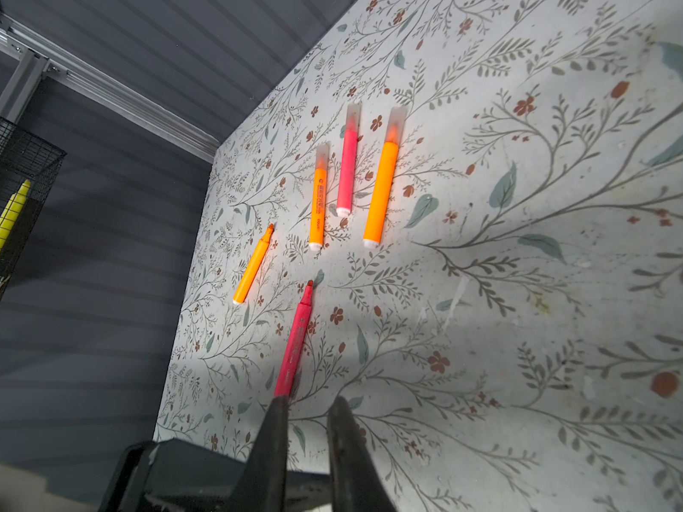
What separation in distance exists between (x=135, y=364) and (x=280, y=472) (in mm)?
655

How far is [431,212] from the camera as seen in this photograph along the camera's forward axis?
24.6 cm

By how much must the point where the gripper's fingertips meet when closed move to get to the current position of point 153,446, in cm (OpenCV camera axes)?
(-7.7, 3.5, 3.3)

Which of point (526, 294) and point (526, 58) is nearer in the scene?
point (526, 294)

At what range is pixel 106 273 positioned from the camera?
0.538 m

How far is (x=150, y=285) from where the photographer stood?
0.593m

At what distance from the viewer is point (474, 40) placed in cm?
26.3

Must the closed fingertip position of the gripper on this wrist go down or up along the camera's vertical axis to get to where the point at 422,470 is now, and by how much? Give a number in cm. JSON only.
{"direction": "down", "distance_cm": 8.4}

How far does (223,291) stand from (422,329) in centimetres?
35.9

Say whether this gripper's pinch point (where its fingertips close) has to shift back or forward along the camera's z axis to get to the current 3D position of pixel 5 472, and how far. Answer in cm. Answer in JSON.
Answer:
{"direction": "back", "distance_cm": 2.0}

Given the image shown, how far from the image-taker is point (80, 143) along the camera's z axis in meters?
0.542

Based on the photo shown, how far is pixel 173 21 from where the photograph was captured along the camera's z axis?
0.483 m

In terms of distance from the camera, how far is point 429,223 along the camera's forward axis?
0.244 metres

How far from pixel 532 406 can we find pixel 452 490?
0.069 metres

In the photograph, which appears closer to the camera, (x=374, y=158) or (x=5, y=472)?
(x=5, y=472)

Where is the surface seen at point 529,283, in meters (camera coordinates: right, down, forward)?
(0.113, 0.015, 0.188)

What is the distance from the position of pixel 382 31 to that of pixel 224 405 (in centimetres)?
49.7

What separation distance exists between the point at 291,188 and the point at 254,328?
190mm

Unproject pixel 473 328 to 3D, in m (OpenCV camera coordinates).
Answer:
(0.086, 0.045, 0.202)

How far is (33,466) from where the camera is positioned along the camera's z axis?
16.51 inches

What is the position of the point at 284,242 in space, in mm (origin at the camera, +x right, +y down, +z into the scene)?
(-80, -18, 384)

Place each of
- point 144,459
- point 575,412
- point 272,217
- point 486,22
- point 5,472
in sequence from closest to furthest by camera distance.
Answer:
point 5,472
point 144,459
point 575,412
point 486,22
point 272,217

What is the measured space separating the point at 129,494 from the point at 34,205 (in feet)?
1.533

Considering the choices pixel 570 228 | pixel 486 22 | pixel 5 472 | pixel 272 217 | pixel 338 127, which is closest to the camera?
pixel 5 472

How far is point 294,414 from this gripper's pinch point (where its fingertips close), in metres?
0.220

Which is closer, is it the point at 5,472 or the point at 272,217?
the point at 5,472

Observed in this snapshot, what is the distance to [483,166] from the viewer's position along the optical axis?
226 mm
